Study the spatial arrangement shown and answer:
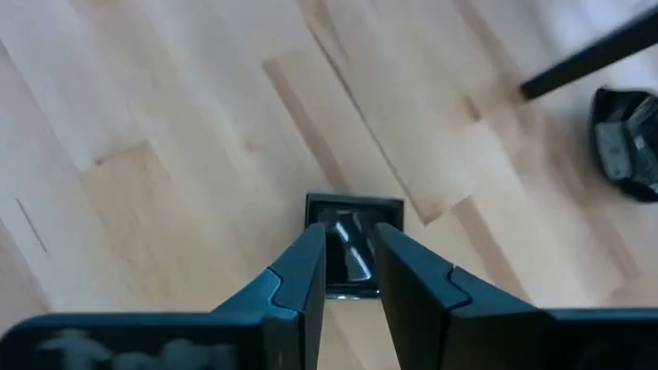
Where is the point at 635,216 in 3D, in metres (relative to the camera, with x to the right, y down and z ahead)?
(0.254, 0.026, 0.284)

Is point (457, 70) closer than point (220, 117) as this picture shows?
No

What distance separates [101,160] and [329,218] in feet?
0.47

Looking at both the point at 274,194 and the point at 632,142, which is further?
the point at 632,142

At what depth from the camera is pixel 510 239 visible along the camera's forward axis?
0.26 meters

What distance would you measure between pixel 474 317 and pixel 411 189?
196 mm

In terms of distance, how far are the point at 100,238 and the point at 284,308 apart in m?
0.19

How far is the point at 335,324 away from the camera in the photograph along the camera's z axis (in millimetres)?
224

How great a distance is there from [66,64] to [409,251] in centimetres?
23.7

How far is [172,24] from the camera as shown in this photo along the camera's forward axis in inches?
8.78

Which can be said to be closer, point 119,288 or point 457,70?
point 119,288

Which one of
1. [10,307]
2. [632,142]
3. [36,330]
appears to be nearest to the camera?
[36,330]

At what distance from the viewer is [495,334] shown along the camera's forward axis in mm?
46

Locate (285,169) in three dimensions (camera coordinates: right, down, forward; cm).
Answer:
(-2.9, -1.1, 22.9)

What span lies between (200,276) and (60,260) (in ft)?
0.26

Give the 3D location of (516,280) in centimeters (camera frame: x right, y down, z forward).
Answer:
(13.9, 7.1, 25.5)

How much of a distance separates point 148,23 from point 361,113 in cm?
15.3

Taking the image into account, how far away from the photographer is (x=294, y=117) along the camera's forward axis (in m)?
0.23

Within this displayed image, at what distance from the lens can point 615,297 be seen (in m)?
0.27

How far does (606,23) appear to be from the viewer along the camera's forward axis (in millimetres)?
301

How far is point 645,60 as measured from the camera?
30.5cm

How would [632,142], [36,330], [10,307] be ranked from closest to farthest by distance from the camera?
[36,330] → [10,307] → [632,142]

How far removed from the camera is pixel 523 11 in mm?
284
